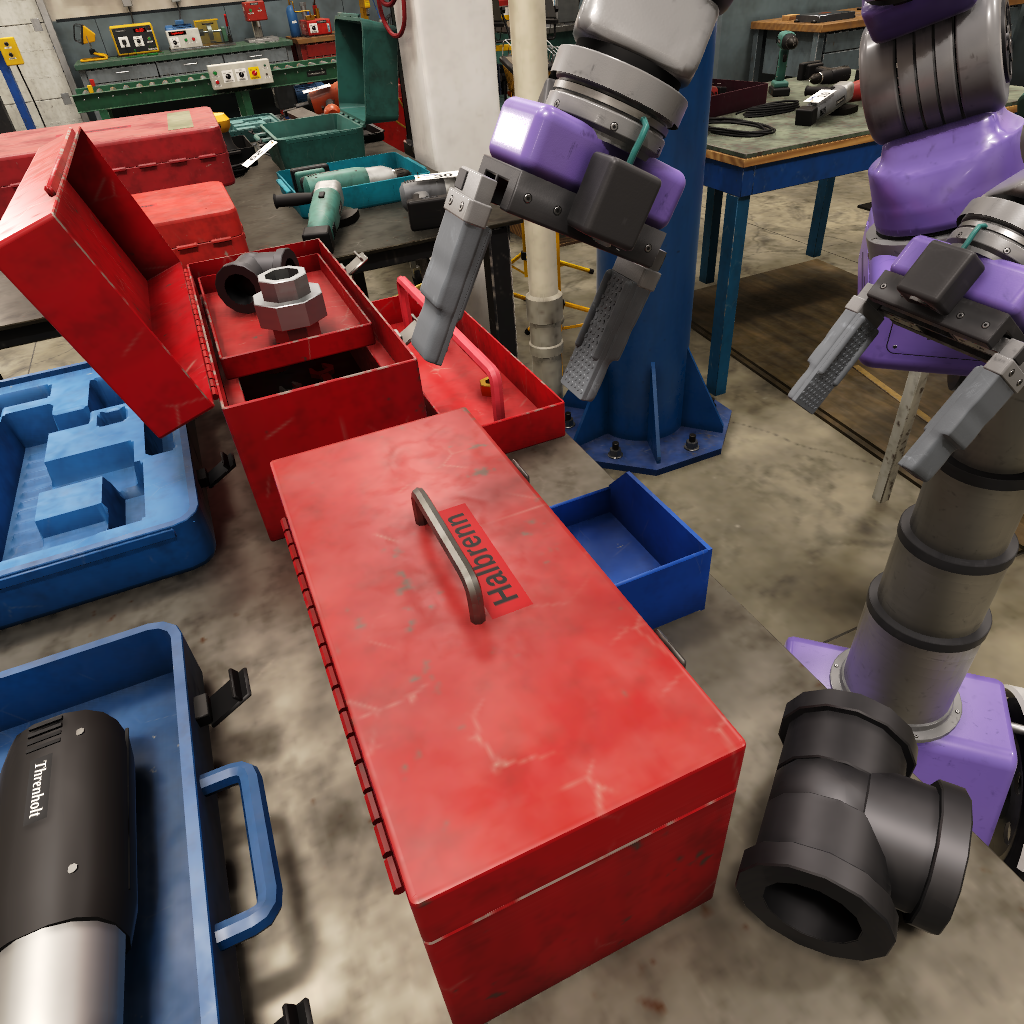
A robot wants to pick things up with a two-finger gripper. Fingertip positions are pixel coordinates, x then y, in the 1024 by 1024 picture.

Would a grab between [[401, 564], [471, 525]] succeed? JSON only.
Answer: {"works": true}

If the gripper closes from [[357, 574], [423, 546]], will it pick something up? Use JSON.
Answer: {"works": false, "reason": "finger_hits_object"}

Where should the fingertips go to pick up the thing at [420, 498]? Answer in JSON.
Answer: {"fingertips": [[425, 569], [469, 553]]}

